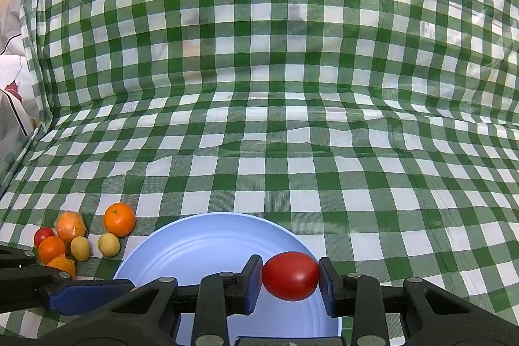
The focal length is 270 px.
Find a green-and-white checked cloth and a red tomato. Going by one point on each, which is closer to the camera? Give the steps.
Green-and-white checked cloth: at (385, 105), depth ≈ 44.9 cm
Red tomato: at (290, 274), depth ≈ 13.4 cm
Depths: 13.4 < 44.9
Answer: red tomato
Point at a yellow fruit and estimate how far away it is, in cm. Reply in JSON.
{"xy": [109, 244], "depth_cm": 23.5}
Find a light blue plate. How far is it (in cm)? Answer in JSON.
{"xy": [192, 247], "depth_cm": 24.9}
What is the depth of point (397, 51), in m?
0.420
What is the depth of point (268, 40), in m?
0.408
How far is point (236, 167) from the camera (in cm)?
33.3
